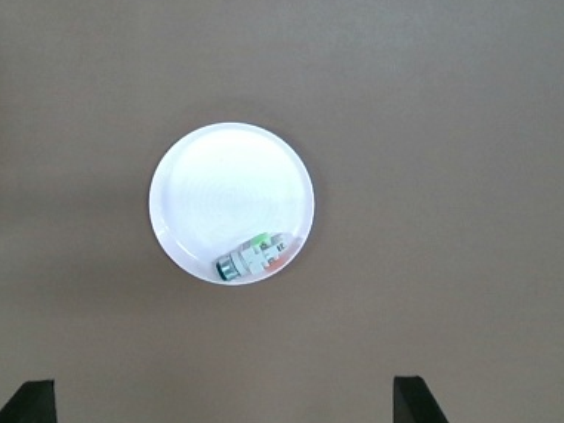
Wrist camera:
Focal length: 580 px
Find the true width of the white plate. A rough figure will do.
Around 0.19 m.

